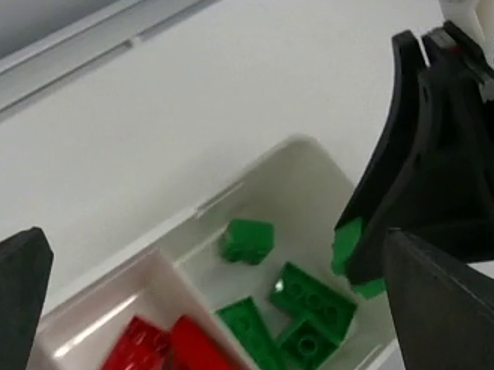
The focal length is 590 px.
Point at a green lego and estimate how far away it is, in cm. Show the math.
Pixel: (298, 294)
Edge pixels: (277, 281), (350, 326)
Size in the image = sqrt((350 - 277)^2 + (326 - 281)^2) = 86 px
Actual size: about 6.3 cm
Depth = focal length * actual size / size in the image = 590 * 6.3 / 86 = 43.2 cm
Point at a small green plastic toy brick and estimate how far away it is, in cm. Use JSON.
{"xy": [241, 316], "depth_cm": 40.8}
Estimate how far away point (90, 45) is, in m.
0.517
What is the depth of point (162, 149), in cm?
47.1
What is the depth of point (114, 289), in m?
0.363
